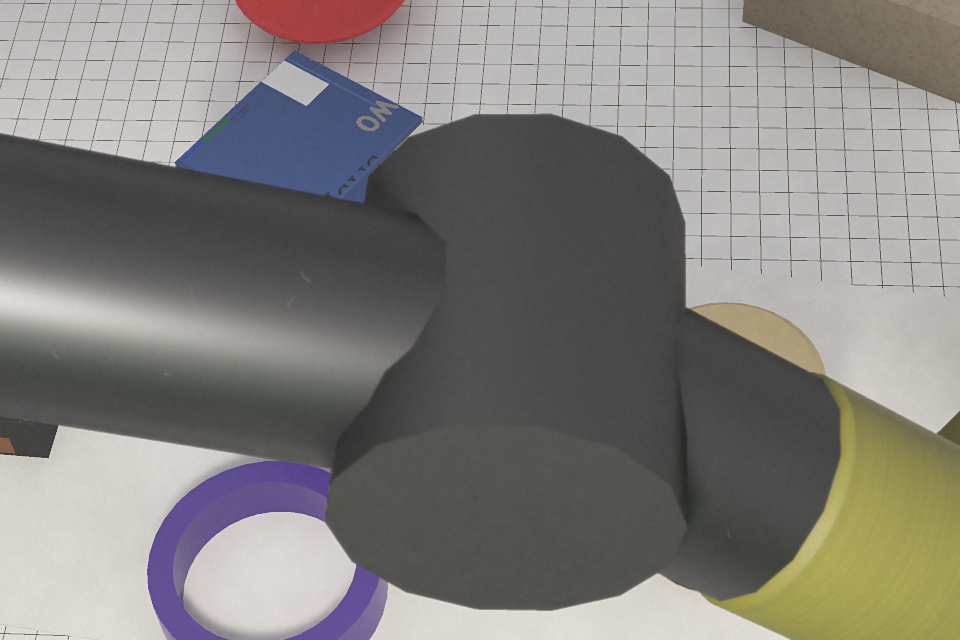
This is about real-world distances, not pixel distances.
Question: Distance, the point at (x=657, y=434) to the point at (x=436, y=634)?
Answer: 44 cm

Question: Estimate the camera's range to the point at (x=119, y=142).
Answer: 100 cm

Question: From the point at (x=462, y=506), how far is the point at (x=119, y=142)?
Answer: 63 cm

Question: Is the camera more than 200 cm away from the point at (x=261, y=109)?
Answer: nope

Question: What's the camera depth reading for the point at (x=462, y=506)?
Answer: 41 cm

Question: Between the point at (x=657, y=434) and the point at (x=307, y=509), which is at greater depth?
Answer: the point at (x=307, y=509)

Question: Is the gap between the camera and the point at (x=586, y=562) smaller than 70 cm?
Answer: yep

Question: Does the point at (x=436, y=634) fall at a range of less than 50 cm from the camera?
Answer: nope

